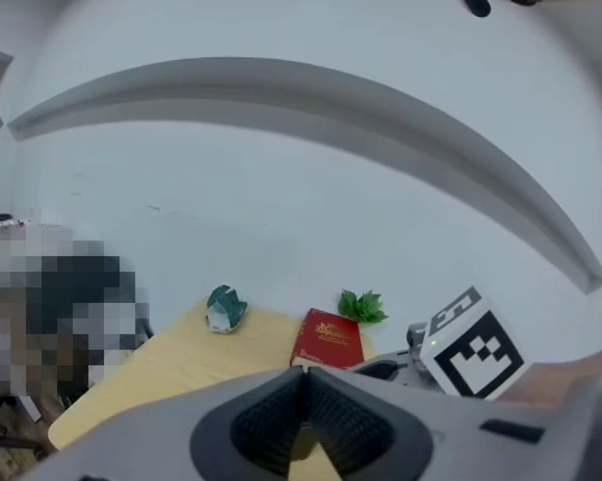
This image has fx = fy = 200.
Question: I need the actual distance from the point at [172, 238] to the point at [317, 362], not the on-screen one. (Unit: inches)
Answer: ~26.6 in

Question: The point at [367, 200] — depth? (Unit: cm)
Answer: ~63.2 cm

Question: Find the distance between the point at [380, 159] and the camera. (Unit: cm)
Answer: ~61.7 cm

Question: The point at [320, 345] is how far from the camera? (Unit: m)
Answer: ~0.463 m

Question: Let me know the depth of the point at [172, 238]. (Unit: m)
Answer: ~0.685 m

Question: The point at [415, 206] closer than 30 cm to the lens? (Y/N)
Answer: N

